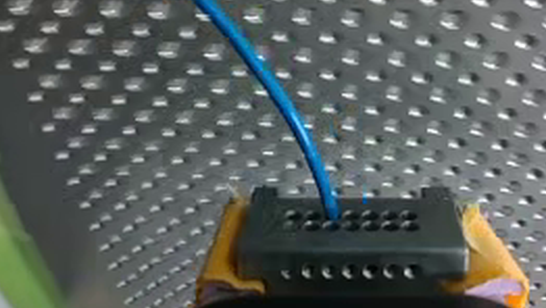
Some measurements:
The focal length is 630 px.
**Question:** Of pixel [301, 157] and pixel [105, 250], which is a longer way from the camera?
[A] pixel [105, 250]
[B] pixel [301, 157]
**Answer:** [A]

**Question:** Of pixel [151, 304] and pixel [271, 209], which is a longer way from the camera?
[A] pixel [151, 304]
[B] pixel [271, 209]
**Answer:** [A]

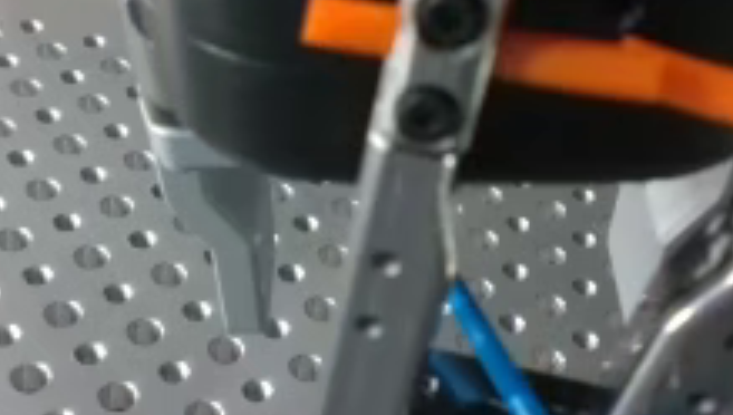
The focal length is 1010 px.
**Question:** Of the orange strip at [624, 75] and pixel [38, 369], which is a longer way from the camera?
[A] pixel [38, 369]
[B] the orange strip at [624, 75]
**Answer:** [A]

**Question:** Of pixel [35, 125] and pixel [647, 71], which is a longer way from the camera?
[A] pixel [35, 125]
[B] pixel [647, 71]
**Answer:** [A]

